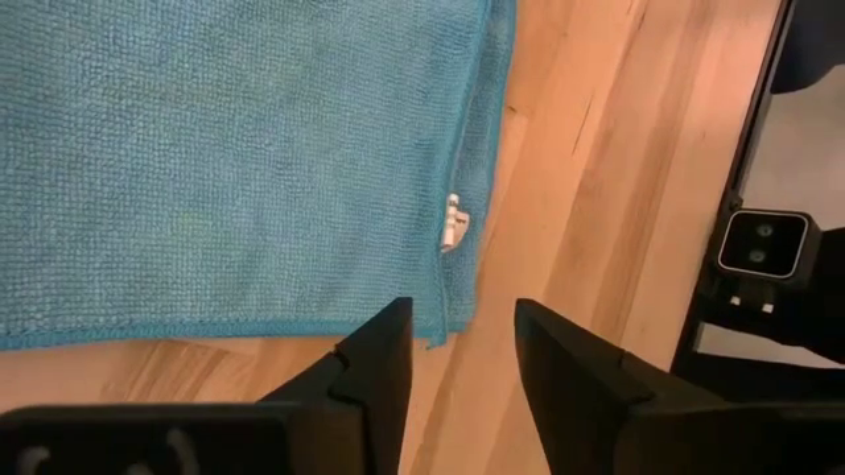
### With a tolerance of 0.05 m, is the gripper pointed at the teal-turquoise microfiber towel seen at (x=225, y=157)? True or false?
False.

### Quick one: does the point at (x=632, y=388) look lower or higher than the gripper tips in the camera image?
Lower.

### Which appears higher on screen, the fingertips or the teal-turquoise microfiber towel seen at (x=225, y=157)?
The teal-turquoise microfiber towel seen at (x=225, y=157).

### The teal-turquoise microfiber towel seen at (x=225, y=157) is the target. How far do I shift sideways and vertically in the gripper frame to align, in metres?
0.080 m to the left, 0.032 m up.

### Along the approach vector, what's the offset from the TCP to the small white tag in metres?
Approx. 0.089 m.

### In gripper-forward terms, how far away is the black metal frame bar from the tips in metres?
Approx. 0.210 m.

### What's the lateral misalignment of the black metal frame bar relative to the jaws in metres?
0.213 m to the right.

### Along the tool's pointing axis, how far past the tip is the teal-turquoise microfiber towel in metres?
Approx. 0.053 m.

